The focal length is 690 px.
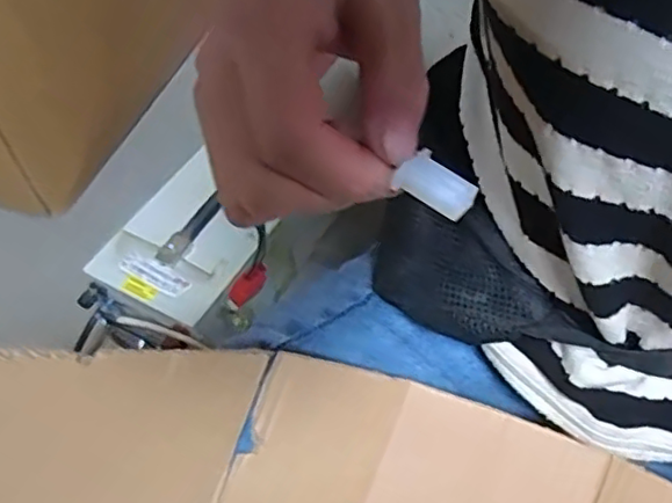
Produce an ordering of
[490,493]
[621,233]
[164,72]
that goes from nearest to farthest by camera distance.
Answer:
1. [621,233]
2. [490,493]
3. [164,72]

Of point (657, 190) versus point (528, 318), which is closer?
point (657, 190)

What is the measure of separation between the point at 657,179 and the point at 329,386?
8.47 inches

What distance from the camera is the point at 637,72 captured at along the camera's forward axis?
0.635 ft

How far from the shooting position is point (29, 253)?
1.143 metres

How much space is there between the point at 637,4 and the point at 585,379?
208 millimetres

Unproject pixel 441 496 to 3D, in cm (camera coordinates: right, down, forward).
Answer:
(6.2, 14.2, 39.9)

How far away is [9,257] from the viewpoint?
1.125m

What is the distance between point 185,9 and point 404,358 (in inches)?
33.47

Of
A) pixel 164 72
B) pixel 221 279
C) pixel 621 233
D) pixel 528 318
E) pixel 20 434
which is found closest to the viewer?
pixel 621 233

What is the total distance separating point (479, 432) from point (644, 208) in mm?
200

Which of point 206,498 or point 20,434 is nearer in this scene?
point 20,434

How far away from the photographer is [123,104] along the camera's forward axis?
3.468 feet

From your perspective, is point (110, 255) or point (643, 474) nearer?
point (643, 474)

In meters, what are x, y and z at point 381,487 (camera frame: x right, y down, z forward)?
(0.027, 0.135, 0.397)

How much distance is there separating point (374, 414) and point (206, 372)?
0.342 feet

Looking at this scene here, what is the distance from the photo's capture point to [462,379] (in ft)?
1.347

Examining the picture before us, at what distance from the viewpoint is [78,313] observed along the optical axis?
1197 millimetres

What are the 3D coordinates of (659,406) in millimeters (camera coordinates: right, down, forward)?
(163, 79, 329)

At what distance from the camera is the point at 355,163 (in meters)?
0.179

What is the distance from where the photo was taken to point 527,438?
39.0 centimetres

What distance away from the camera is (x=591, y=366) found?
331 millimetres

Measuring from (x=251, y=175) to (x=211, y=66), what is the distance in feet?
0.105
